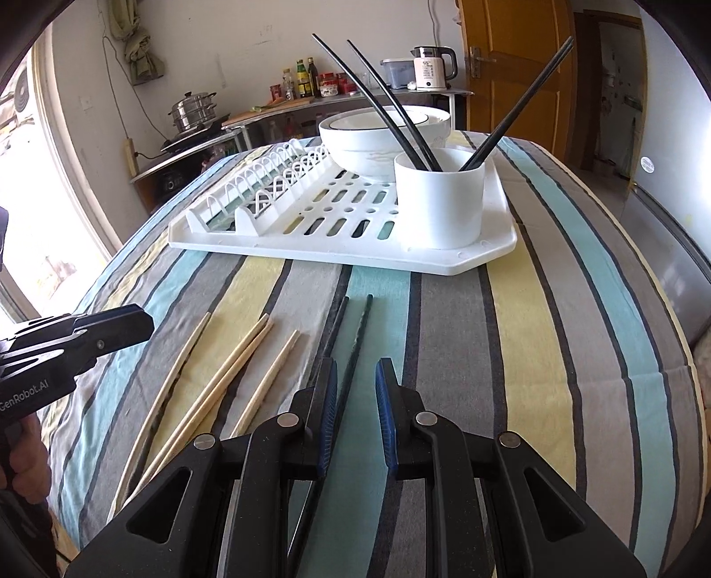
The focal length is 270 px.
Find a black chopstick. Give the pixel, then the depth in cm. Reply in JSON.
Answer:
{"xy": [353, 351], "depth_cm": 15.8}

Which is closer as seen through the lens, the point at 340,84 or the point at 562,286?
the point at 562,286

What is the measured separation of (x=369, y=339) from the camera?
16.3 cm

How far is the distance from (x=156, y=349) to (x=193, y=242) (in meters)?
0.124

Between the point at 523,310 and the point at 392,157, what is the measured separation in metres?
0.186

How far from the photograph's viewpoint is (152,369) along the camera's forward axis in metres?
0.166

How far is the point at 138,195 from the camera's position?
3.702 ft

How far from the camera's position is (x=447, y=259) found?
0.591 feet

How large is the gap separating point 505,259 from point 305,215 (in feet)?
0.623

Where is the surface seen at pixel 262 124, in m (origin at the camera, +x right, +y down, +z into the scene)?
(-0.504, -0.973, 1.245)

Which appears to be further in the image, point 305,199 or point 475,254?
point 305,199

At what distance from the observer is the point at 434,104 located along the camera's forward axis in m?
1.261

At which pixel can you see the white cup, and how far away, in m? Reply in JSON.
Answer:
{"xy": [439, 200], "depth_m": 0.165}

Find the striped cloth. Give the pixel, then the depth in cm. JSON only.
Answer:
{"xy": [511, 338], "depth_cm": 14.7}

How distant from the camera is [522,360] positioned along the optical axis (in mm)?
136

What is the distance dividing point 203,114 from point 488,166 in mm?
1470

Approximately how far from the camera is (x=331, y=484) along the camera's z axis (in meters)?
0.109

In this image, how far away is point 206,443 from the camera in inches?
2.53

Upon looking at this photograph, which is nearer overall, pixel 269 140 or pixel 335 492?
pixel 335 492

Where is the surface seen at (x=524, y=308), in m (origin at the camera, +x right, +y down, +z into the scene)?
(0.117, 0.007, 0.160)
